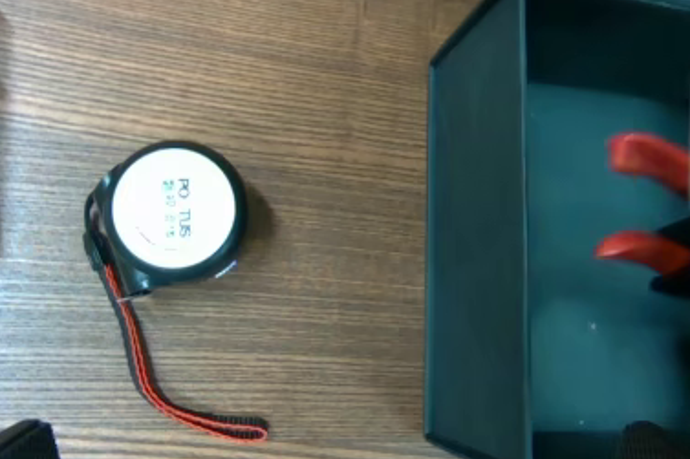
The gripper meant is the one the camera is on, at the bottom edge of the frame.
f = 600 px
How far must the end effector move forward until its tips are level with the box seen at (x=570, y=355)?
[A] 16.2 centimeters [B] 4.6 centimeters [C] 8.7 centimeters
[A] 16.2 centimeters
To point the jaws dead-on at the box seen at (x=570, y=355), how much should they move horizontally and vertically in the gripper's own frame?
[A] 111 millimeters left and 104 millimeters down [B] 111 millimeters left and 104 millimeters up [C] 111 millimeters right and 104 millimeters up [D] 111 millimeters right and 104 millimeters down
[D] 111 millimeters right and 104 millimeters down
